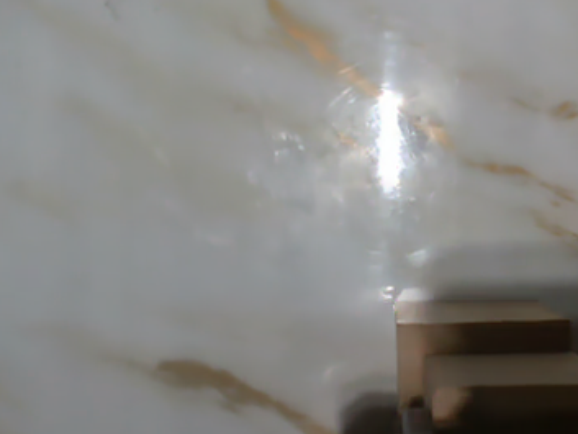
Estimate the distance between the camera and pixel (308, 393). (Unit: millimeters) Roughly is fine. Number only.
307
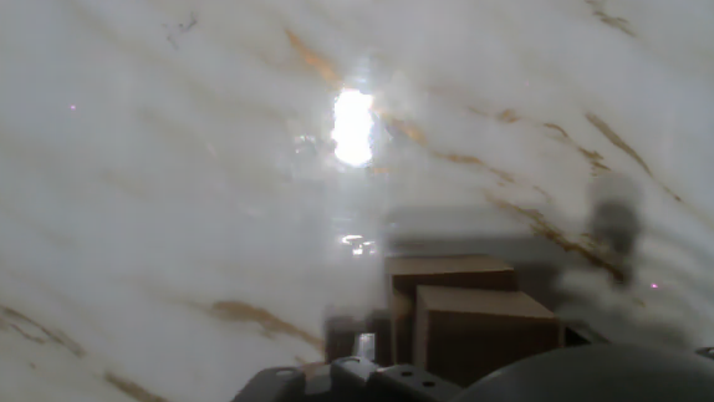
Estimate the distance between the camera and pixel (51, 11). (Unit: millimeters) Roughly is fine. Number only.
317
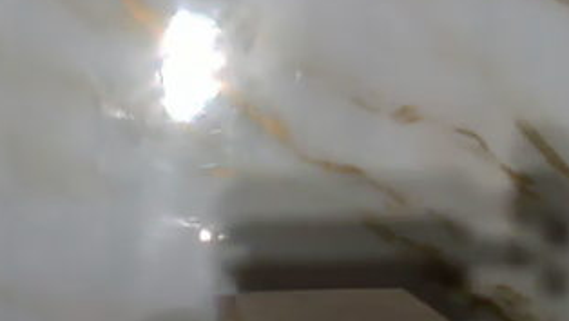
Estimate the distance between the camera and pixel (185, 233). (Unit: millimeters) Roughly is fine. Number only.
327
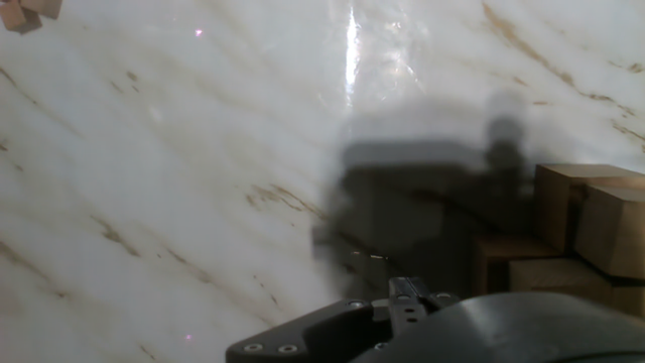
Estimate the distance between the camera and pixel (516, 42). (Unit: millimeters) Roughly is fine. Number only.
363
